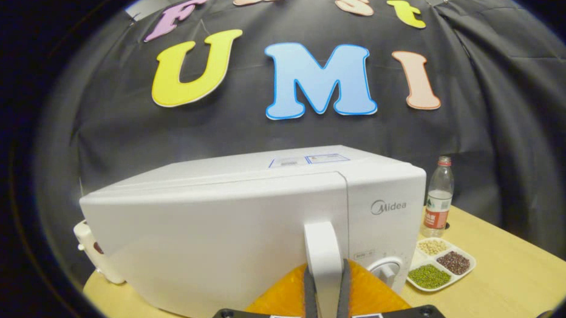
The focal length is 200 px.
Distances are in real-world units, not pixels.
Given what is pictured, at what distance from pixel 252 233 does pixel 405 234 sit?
13.5cm

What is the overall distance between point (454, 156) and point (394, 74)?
0.439 meters

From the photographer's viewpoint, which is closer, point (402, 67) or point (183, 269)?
point (183, 269)

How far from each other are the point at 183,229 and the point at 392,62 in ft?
2.592

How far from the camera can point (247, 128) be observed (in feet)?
1.897

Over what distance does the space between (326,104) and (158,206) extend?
546mm

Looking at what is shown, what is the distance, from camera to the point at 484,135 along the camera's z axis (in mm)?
518

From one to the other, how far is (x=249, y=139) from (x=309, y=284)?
0.523 meters

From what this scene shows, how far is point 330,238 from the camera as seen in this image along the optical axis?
118 mm

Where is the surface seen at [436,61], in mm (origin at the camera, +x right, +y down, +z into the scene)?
(626, -522, 546)

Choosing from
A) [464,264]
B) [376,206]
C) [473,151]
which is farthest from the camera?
[473,151]

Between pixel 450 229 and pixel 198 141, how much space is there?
0.810 meters

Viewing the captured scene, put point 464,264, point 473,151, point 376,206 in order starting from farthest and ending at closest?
point 473,151 → point 464,264 → point 376,206

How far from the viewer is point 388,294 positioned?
72 millimetres

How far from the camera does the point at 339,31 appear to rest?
1.814ft

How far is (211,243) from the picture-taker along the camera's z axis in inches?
5.44

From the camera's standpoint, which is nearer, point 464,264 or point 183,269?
point 183,269

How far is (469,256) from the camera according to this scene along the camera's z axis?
8.16 inches

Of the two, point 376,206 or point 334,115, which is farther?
point 334,115

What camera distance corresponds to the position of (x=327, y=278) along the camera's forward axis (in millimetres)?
102

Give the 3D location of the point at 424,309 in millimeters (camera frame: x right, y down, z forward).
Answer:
(61, 80, 44)

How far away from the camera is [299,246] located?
0.446 feet

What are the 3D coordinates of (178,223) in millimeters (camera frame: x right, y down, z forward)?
(-91, 56, 138)
